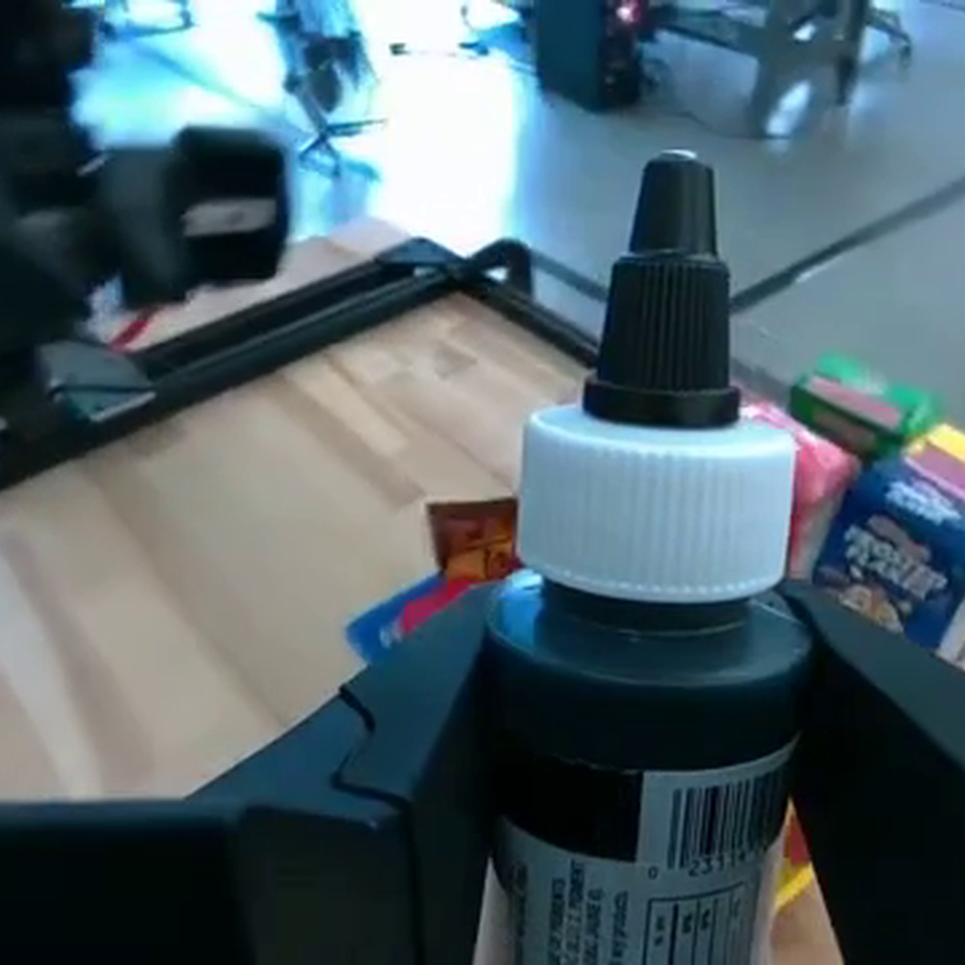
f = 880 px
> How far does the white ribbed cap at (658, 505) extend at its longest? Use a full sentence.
Based on the photo, the length of the white ribbed cap at (658, 505) is estimated at 1.1 in.
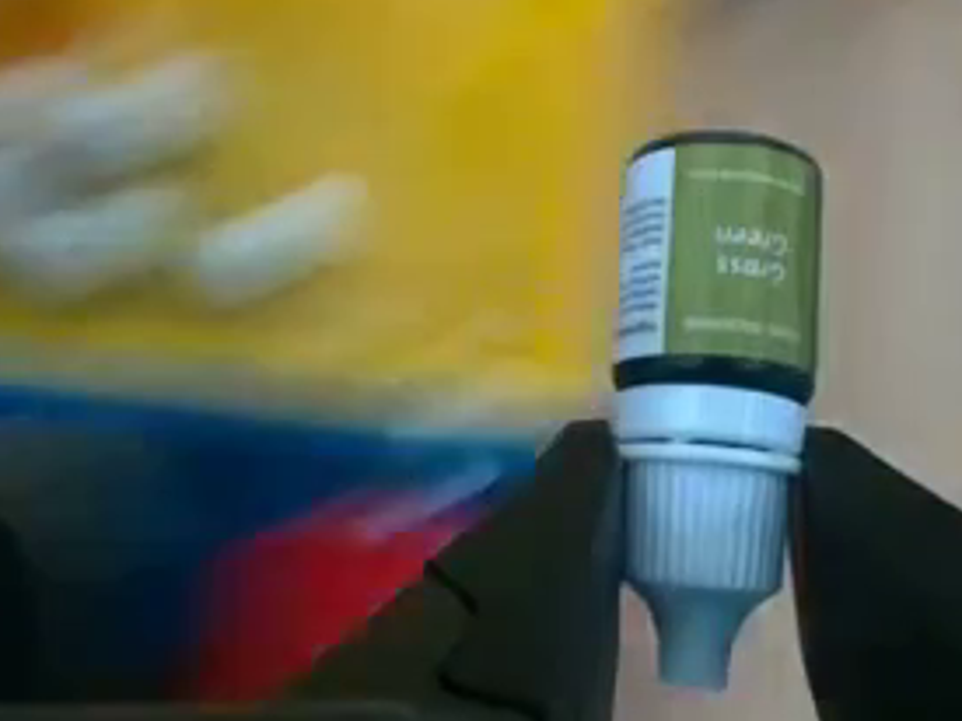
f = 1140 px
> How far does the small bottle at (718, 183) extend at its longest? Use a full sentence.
Based on the photo, the length of the small bottle at (718, 183) is estimated at 1.9 in.
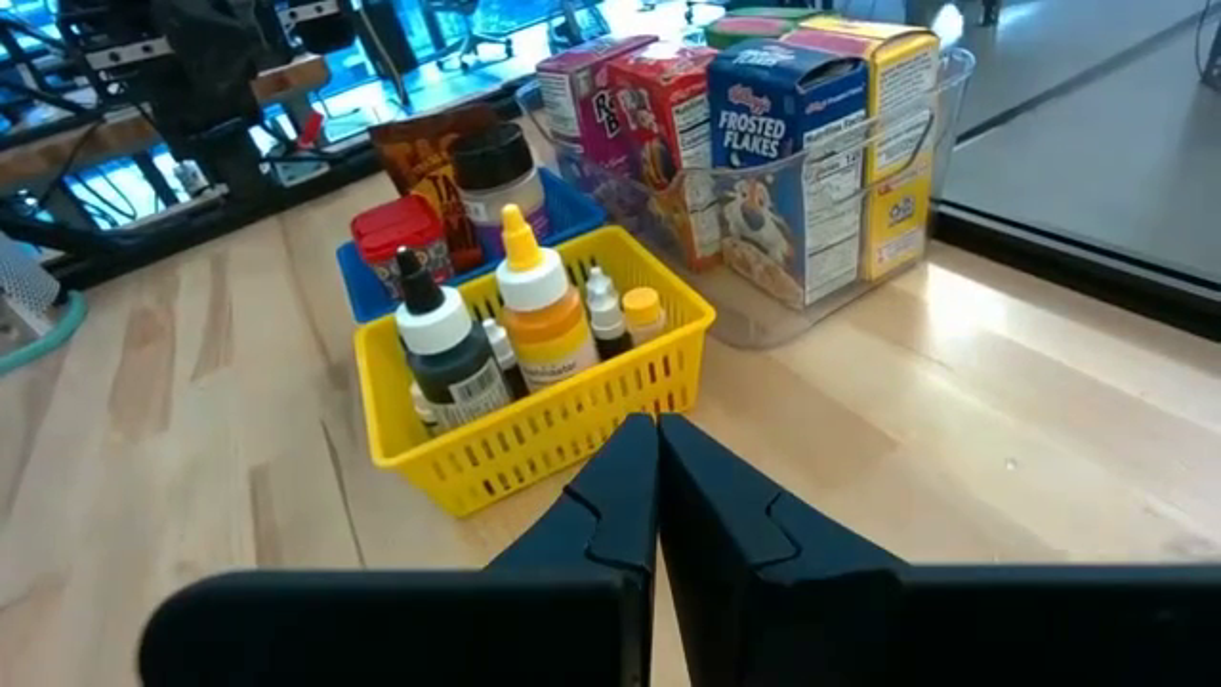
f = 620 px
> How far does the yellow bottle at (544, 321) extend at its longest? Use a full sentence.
Based on the photo, the length of the yellow bottle at (544, 321) is estimated at 2.8 in.
